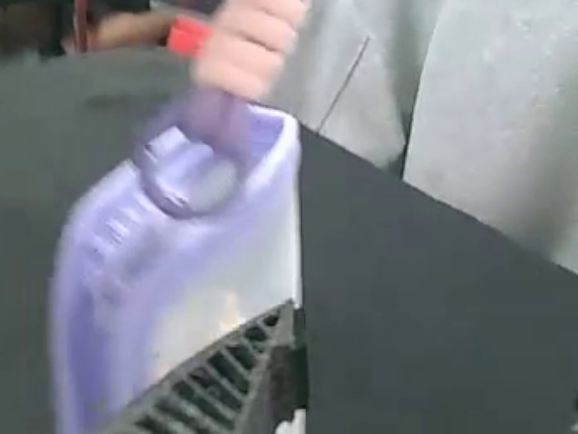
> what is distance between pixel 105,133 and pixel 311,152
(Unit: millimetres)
166 mm
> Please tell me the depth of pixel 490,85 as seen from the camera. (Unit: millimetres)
633 mm
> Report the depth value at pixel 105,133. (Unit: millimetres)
613 mm
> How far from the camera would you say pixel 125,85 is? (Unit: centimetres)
69.1 cm
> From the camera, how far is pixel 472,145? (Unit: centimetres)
65.9 cm
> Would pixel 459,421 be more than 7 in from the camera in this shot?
Yes
